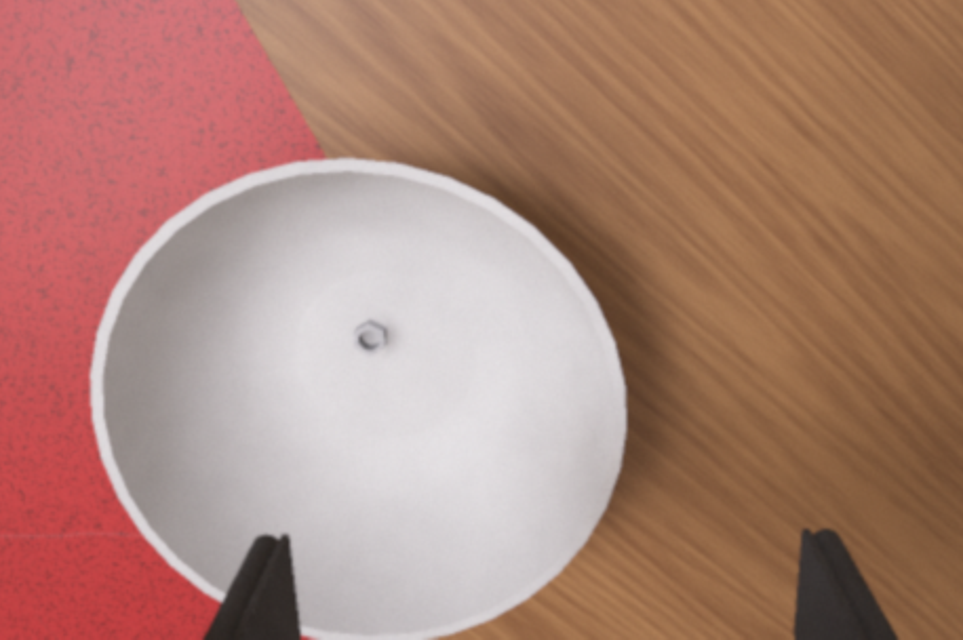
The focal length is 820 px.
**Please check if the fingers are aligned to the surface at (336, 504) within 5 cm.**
No.

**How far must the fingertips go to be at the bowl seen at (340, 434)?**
~15.4 cm.

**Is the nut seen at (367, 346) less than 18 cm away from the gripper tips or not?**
Yes.

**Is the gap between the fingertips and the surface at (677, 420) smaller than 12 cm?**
No.

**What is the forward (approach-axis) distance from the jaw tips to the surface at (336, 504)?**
~12.1 cm.

